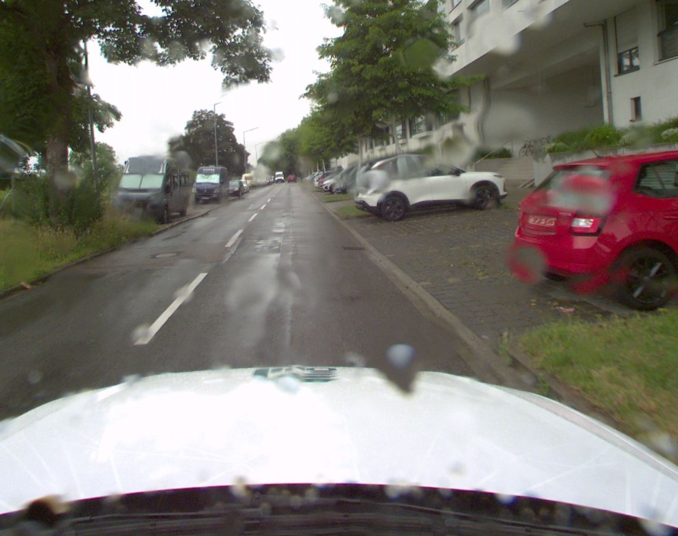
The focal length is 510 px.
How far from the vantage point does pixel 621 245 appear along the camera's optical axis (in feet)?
17.6

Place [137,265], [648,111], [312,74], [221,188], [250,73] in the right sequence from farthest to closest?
1. [221,188]
2. [312,74]
3. [648,111]
4. [250,73]
5. [137,265]

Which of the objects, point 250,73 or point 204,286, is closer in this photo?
point 204,286

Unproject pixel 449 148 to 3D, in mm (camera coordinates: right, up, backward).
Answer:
(8530, 9317, -39989)

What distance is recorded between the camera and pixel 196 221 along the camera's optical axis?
19.6 metres

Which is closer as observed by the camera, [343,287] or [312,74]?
[343,287]

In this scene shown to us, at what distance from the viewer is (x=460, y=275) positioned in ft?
24.3

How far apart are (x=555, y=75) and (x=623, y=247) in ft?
97.0

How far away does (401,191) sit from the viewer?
49.2 feet

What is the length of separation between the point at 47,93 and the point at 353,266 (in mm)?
8831

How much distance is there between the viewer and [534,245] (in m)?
5.82

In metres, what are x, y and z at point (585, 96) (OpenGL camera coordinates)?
(14.48, 10.08, -30.45)

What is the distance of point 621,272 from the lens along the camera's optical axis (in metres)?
5.19

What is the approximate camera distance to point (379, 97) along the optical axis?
54.8ft

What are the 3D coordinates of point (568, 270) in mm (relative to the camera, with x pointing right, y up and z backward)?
(2263, 12, -5430)

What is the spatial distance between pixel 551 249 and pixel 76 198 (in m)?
10.5

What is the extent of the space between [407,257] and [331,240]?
3192 millimetres

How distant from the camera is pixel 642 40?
18.4m

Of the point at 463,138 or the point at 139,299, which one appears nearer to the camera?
the point at 139,299

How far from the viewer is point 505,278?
273 inches

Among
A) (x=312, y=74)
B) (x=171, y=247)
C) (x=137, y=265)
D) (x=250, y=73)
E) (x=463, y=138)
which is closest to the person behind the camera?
(x=137, y=265)

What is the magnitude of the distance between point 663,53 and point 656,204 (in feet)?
54.3

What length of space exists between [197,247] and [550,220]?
795 cm
